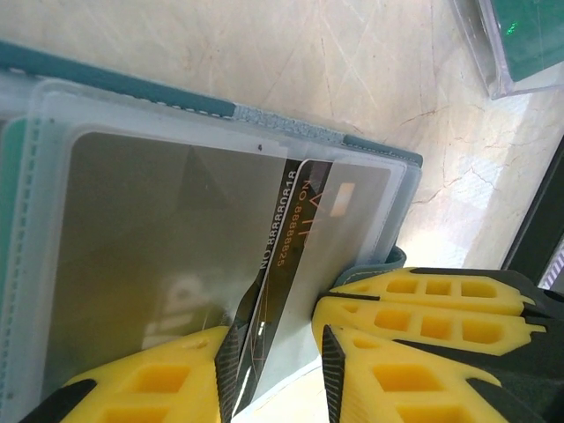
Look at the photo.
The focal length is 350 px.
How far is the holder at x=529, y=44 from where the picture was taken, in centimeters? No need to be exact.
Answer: 14 centimeters.
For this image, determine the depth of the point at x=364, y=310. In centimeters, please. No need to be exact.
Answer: 11 centimeters.
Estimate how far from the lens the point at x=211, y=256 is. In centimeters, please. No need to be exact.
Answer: 8 centimeters.
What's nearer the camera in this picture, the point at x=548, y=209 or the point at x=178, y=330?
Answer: The point at x=178, y=330.
